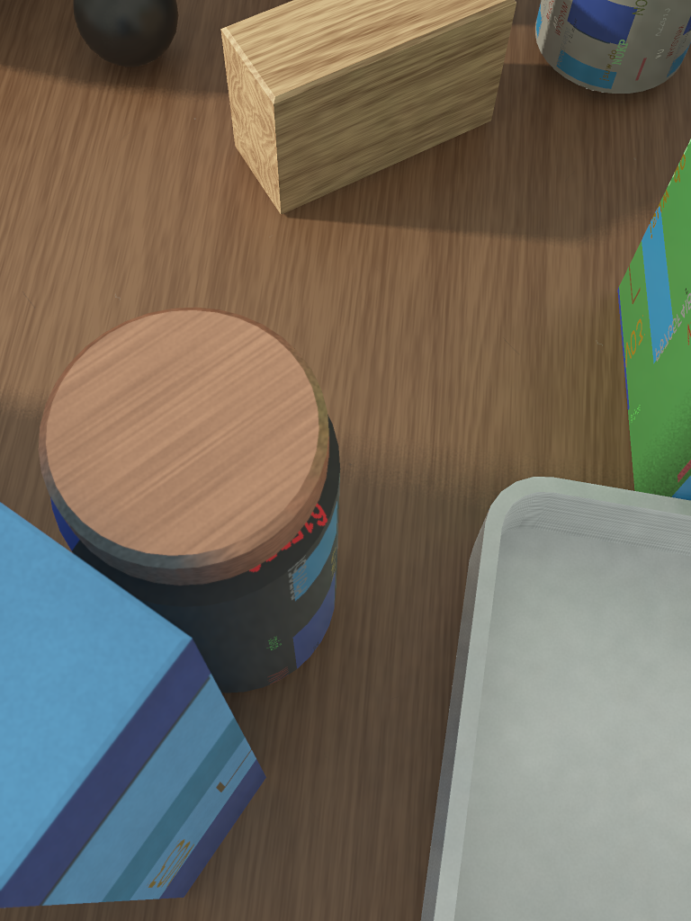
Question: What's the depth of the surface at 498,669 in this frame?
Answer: That's 11.7 inches.

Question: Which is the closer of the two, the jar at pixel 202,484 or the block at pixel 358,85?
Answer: It looks like the jar is nearer.

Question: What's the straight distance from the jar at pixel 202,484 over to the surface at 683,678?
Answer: Looks like 7.0 inches.

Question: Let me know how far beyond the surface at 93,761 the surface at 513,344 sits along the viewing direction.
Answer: Around 8.9 inches, I think.

